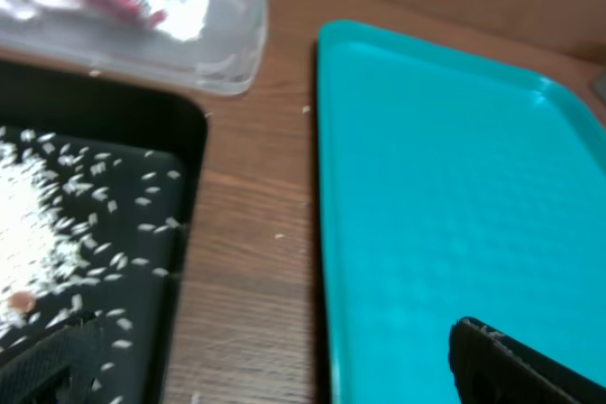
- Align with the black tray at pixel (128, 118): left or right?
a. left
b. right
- a.
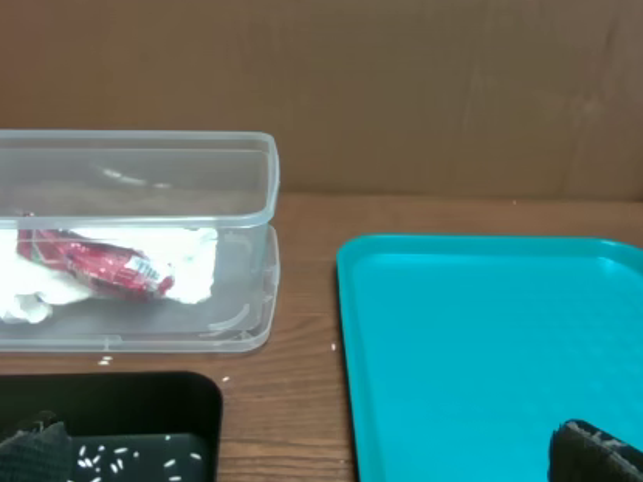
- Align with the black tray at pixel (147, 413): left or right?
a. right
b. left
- b.
